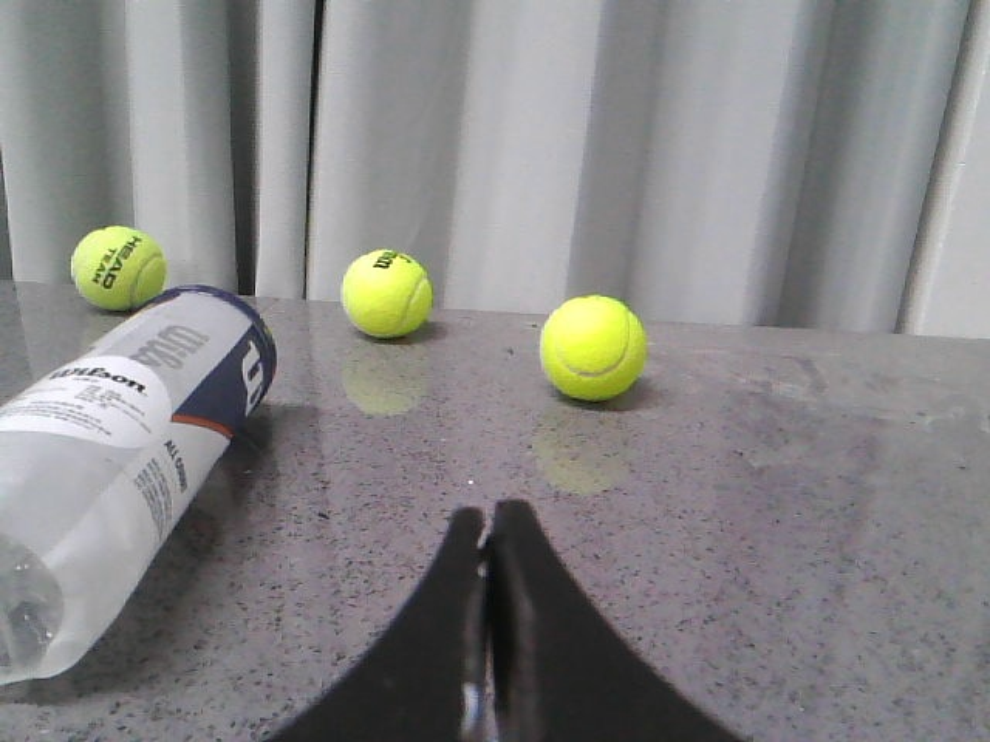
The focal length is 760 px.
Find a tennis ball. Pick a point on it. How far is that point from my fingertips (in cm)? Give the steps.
Where the fingertips would meet: at (509, 562), depth ≈ 11.7 cm
Tennis ball: at (593, 340), depth ≈ 46.2 cm
Forward = object depth − fingertip depth = 46.2 − 11.7 = 34.5 cm
Right of the fingertips ≈ 6.0 cm
Down from the fingertips ≈ -3.9 cm
Total distance = √(forward² + right² + down²) = √(34.5² + 6.0² + (-3.9)²) = 35.2 cm
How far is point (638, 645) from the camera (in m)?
0.267
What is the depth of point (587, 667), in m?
0.071
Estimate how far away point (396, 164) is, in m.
0.661
